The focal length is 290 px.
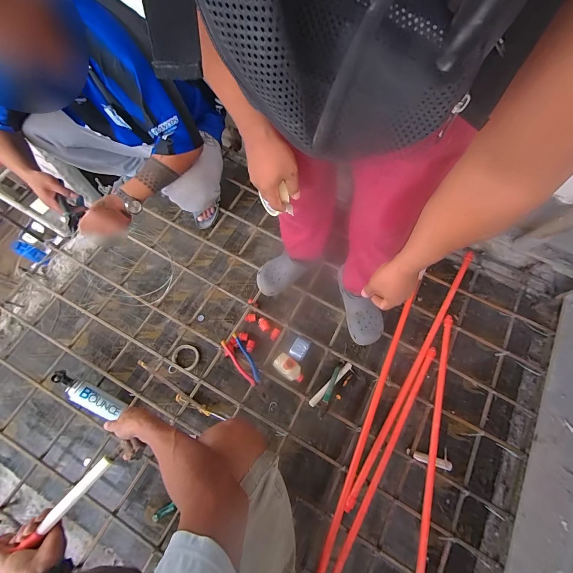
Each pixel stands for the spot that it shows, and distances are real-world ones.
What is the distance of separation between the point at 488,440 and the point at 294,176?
3.608 ft

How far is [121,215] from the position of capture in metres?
0.763

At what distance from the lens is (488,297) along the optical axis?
3.835 feet

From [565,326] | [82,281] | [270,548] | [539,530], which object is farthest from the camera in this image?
[82,281]

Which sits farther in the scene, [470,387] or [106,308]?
[106,308]

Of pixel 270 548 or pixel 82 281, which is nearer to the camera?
pixel 270 548

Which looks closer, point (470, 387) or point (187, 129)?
point (187, 129)

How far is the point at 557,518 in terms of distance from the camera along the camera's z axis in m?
0.783

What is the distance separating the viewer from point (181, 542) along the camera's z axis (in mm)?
378

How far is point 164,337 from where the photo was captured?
1.113 m

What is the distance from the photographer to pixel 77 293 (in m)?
1.134

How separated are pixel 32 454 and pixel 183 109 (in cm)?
118.0

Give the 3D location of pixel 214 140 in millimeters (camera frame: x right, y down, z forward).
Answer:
(-233, -470, 949)

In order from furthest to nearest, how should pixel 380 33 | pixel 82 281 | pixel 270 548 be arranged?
pixel 82 281, pixel 270 548, pixel 380 33

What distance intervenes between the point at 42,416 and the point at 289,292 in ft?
3.241

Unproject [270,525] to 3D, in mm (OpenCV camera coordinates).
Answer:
(-30, 437, 539)

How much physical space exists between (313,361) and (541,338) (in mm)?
902

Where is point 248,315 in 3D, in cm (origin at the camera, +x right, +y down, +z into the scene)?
(-14.4, 10.9, 111.7)

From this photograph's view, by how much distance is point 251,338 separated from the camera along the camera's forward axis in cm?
108.6

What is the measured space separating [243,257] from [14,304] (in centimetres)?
92.7

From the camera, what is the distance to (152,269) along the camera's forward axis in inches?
46.95

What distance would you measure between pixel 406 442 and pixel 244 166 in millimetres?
1357

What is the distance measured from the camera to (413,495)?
0.950 m
